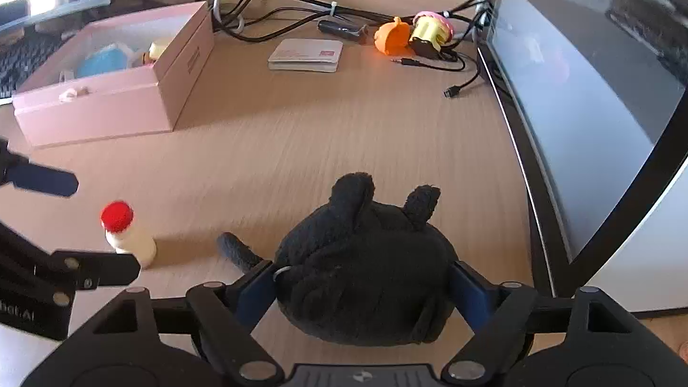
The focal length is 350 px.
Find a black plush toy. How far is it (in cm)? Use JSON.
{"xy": [362, 272], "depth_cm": 11.7}
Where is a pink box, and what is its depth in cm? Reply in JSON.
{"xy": [133, 101], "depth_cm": 26.0}
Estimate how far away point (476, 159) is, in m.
0.291
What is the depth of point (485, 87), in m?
0.384
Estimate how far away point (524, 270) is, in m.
0.216
